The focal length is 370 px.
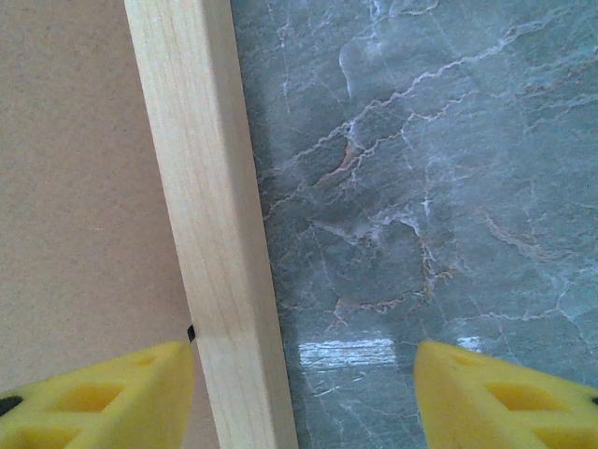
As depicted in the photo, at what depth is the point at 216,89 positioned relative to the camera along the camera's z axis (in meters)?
0.090

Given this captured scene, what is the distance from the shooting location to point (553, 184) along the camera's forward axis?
10.5 cm

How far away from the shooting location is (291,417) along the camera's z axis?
0.426 ft

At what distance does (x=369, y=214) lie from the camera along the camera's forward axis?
0.114 meters

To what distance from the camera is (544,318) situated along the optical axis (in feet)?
0.376

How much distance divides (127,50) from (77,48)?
0.016 meters

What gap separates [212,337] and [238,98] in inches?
2.70

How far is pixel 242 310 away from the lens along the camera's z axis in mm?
102

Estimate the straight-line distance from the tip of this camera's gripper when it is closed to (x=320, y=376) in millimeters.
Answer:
43

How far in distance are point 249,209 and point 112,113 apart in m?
0.056

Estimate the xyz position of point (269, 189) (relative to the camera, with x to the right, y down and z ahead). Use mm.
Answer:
(-11, -10, 116)

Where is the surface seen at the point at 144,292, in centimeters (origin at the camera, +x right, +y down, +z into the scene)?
(-5.7, 2.5, 13.1)

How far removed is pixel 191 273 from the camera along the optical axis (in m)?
0.101

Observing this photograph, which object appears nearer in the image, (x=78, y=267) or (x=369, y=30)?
(x=369, y=30)

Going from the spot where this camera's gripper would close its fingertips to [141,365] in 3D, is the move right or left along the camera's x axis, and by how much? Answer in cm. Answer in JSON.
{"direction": "left", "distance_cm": 3.5}

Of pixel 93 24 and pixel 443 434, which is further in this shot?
pixel 93 24

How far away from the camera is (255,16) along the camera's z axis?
104mm

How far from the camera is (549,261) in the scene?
0.110 metres

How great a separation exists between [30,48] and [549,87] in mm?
155

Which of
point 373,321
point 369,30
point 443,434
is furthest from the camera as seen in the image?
point 373,321

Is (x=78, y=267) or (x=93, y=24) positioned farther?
(x=78, y=267)

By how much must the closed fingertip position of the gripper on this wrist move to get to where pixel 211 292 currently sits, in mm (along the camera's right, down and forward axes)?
(-26, -15, 8)

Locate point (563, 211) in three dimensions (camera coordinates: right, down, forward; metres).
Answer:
(0.077, -0.003, 0.106)

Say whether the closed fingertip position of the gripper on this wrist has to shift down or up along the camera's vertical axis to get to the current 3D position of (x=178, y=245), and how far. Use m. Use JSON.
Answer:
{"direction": "up", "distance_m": 0.029}

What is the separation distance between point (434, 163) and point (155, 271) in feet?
0.324

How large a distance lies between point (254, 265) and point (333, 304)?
0.110ft

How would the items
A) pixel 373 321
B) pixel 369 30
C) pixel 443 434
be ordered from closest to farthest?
pixel 443 434 → pixel 369 30 → pixel 373 321
